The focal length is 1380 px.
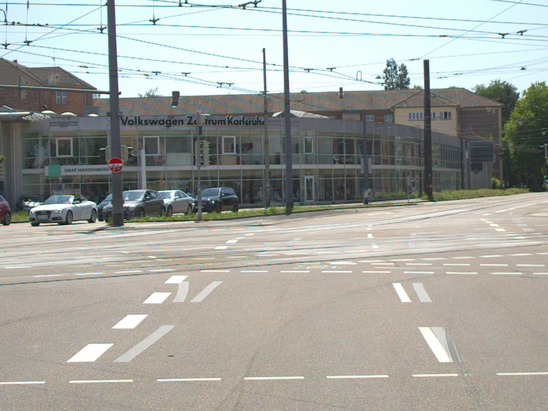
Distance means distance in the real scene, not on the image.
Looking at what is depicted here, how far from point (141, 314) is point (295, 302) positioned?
7.75ft

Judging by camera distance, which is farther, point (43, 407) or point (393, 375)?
point (393, 375)

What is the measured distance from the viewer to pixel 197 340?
14.2 meters

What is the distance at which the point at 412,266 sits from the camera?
79.6 feet

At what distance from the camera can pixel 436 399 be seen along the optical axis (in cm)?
1027

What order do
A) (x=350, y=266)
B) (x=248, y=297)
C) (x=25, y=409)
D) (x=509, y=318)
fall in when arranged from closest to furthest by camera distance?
(x=25, y=409) < (x=509, y=318) < (x=248, y=297) < (x=350, y=266)

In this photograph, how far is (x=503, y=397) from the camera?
10335 mm

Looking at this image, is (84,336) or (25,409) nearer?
(25,409)

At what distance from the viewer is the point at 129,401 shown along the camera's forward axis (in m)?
10.2

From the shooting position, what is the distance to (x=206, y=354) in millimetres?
13048

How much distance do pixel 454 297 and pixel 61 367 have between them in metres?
8.23

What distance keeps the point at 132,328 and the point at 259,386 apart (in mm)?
4808

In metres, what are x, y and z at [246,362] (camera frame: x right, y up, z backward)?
(-0.25, -1.41, -12.49)

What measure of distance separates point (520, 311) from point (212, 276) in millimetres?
6516

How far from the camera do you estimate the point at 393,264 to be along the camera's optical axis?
24.7 meters

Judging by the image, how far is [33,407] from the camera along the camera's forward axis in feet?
32.3

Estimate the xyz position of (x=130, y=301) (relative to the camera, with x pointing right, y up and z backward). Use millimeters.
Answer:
(-1920, -1279, -18511)

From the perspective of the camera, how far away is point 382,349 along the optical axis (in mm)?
13444

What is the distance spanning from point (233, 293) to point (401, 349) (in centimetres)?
645

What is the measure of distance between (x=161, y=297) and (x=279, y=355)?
626 cm

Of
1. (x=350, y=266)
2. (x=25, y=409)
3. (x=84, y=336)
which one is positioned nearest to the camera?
(x=25, y=409)

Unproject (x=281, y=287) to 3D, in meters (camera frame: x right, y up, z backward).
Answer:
(0.11, -1.19, -20.37)
